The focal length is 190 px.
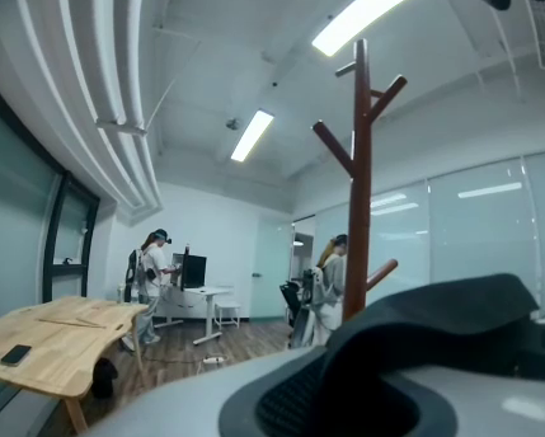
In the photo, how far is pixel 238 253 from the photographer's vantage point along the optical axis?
418.1 centimetres

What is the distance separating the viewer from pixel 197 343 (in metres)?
2.532

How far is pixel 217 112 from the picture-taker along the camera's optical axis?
10.235 feet

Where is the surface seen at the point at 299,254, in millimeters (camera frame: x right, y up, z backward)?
(634, -878, -4615)

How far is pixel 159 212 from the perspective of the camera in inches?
149.32

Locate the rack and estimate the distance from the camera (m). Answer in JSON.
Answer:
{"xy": [358, 177], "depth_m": 0.269}

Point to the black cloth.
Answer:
[363, 374]

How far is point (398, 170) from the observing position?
2433mm

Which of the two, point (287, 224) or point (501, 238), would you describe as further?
point (287, 224)

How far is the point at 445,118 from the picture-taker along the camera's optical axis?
74.77 inches

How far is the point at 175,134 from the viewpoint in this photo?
12.156 ft

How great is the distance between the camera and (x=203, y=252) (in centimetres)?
392.2

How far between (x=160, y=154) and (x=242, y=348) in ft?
13.233

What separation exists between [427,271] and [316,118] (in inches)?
109.38

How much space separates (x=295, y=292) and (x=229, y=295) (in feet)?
5.795

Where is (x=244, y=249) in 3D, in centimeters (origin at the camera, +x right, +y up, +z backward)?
(-62.1, -66.6, -425.4)

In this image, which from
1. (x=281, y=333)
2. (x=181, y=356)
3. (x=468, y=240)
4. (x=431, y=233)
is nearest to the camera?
(x=468, y=240)

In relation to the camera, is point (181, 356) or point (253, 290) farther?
point (253, 290)

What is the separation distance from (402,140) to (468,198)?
1.436 m
